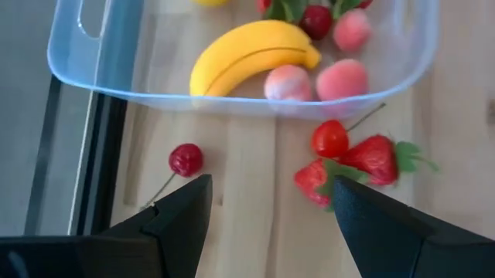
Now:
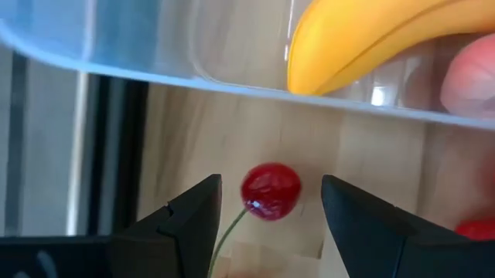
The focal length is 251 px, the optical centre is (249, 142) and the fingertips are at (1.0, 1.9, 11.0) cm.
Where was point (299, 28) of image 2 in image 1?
[194, 67]
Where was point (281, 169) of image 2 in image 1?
[190, 146]
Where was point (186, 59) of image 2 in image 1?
[144, 87]
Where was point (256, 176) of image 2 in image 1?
[176, 151]
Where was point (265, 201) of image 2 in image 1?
[181, 164]
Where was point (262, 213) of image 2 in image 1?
[180, 172]
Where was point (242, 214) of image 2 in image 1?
[173, 175]
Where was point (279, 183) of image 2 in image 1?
[188, 154]
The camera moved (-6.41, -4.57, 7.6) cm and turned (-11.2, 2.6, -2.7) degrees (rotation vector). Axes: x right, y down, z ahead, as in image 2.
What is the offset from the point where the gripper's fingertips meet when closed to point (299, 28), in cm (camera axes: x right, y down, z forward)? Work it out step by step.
Same point in image 1: (194, 67)
Lens distortion: small
Corrected for the turn = (194, 67) rotated by (11.2, -2.6, 2.7) degrees = (182, 5)
Disparity in x = 182 − 299 = -117 px
Pixels from centre = 182 − 249 = -67 px
Depth = (focal length × move right − pixels from centre × move ahead) ÷ disparity = (251 × (-6.41) − (-67) × 7.6) ÷ (-117) = (-1608.91 − (-509.2)) ÷ (-117) = -1099.71 ÷ (-117) = 9.4 cm
Right of the camera = (x − centre x) × depth ÷ focal length = (299 − 249) × 9.4 ÷ 251 = 1.9 cm
Down from the camera = (y − centre y) × depth ÷ focal length = (28 − 142) × 9.4 ÷ 251 = -4.3 cm
Offset = (right, down, depth) − fingertips = (1.9, -4.3, 9.4) − (1.0, 1.9, 11.0) = (0.9, -6.2, -1.6) cm
Between the fingers? no
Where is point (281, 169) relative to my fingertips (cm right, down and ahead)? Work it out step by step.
Same point in image 1: (190, 146)
Lens distortion: small
Corrected for the turn = (190, 146) rotated by (11.2, -2.6, 2.7) degrees = (178, 93)
Disparity in x = 178 − 281 = -103 px
Pixels from centre = 178 − 249 = -71 px
Depth = (focal length × move right − pixels from centre × move ahead) ÷ disparity = (251 × (-6.41) − (-71) × 7.6) ÷ (-103) = (-1608.91 − (-539.6)) ÷ (-103) = -1069.31 ÷ (-103) = 10.4 cm
Right of the camera = (x − centre x) × depth ÷ focal length = (281 − 249) × 10.4 ÷ 251 = 1.3 cm
Down from the camera = (y − centre y) × depth ÷ focal length = (169 − 142) × 10.4 ÷ 251 = 1.1 cm
Offset = (right, down, depth) − fingertips = (1.3, 1.1, 10.4) − (1.0, 1.9, 11.0) = (0.3, -0.8, -0.6) cm
Between the fingers? yes
